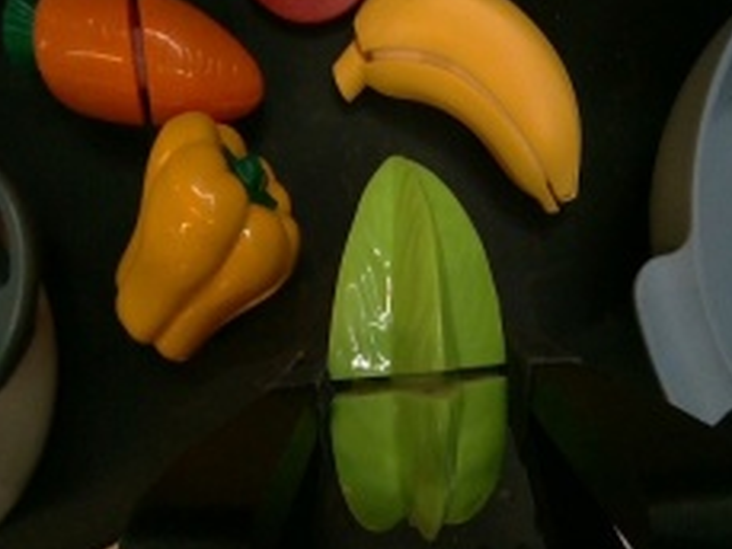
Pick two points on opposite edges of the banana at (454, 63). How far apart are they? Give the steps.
Actual span ~ 8.3 cm
Edges: (358, 10), (579, 133)
Span in the image = sqrt((579 - 358)**2 + (133 - 10)**2) = 253 px
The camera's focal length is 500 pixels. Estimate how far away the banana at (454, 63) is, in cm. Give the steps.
Distance = focal length * actual span / span in the image = 500 * 8.3 / 253 = 16.4 cm
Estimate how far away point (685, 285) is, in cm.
14.1
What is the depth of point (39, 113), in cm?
18.4
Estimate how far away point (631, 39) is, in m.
0.198
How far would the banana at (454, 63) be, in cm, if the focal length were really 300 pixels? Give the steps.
Distance = focal length * actual span / span in the image = 300 * 8.3 / 253 = 9.8 cm
